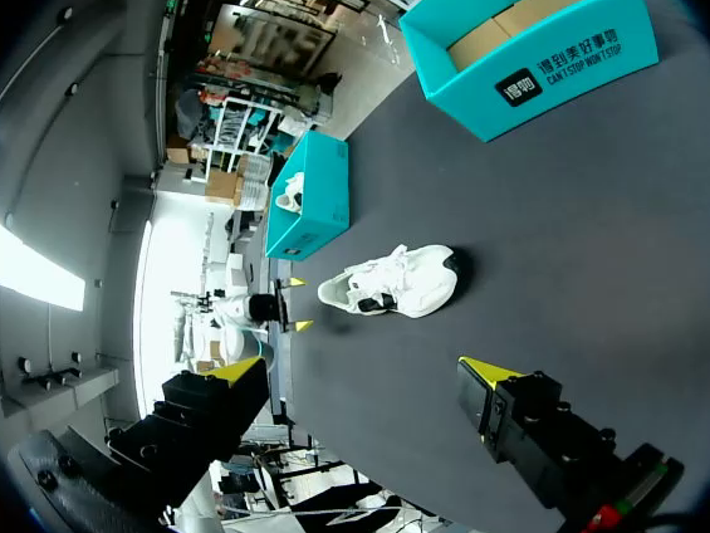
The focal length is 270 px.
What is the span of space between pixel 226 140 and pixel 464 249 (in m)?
4.179

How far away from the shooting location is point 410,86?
532mm

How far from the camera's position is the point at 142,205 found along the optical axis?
3.728 meters

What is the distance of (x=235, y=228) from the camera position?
382.0 cm

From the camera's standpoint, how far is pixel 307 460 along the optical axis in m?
1.826

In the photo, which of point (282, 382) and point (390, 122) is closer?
point (390, 122)

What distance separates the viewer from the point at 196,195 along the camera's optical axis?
13.905 ft

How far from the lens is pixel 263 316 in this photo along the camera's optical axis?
2.013 feet

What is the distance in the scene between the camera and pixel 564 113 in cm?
23.2

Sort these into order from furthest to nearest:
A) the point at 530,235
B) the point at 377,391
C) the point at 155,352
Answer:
the point at 155,352 > the point at 377,391 > the point at 530,235

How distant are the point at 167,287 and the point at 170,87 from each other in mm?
3434

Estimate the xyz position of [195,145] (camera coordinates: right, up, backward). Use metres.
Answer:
(-2.517, 1.890, -3.273)

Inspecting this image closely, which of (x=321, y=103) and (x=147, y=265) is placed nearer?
(x=321, y=103)

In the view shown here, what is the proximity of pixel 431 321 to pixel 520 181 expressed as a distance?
0.267 meters

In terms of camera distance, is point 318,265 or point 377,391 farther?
point 318,265

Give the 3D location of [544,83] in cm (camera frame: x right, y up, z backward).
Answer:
(24.1, 23.6, -21.0)

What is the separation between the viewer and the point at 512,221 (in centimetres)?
31.8

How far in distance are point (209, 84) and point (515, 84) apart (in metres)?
3.480

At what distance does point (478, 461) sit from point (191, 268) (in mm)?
4897

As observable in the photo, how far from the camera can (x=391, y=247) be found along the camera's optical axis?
0.543m

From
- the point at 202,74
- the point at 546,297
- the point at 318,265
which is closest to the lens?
the point at 546,297

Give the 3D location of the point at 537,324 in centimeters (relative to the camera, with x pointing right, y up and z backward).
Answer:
(23.0, -7.5, -27.1)

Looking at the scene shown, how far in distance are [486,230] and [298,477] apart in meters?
4.263
